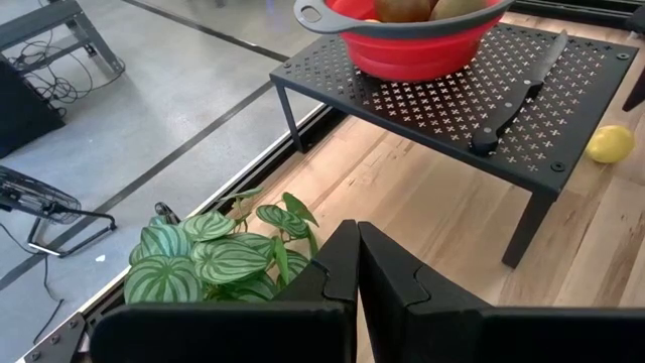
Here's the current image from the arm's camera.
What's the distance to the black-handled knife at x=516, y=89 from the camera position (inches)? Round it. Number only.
12

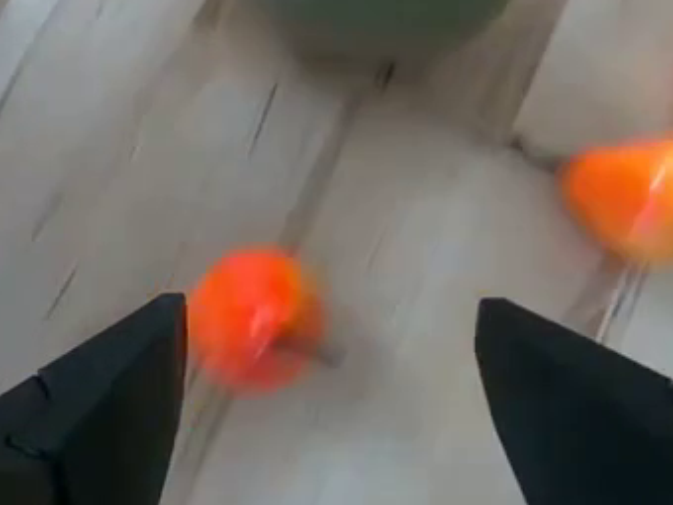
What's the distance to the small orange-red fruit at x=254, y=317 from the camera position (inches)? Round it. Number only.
5

